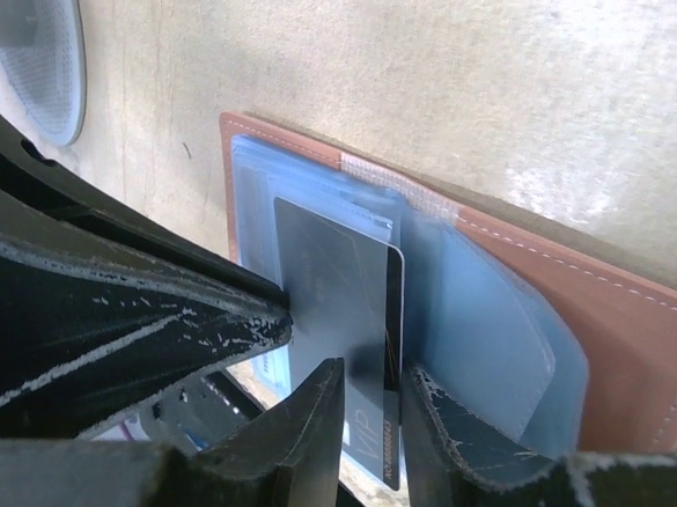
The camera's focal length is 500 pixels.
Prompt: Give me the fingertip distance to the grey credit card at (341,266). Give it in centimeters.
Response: The fingertips are 3.3 centimeters from the grey credit card at (341,266).

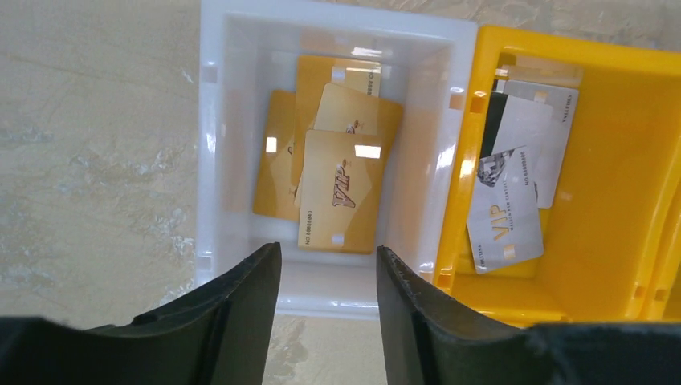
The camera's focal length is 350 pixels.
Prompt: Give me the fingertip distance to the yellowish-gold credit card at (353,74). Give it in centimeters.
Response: The fingertips are 12.6 centimeters from the yellowish-gold credit card at (353,74).

